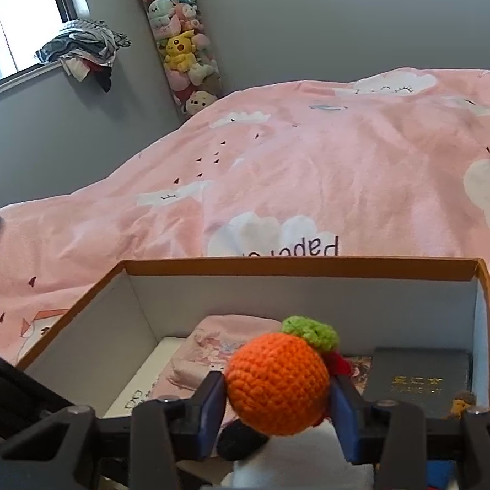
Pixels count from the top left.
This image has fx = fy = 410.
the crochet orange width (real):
34 mm
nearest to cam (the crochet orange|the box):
The crochet orange
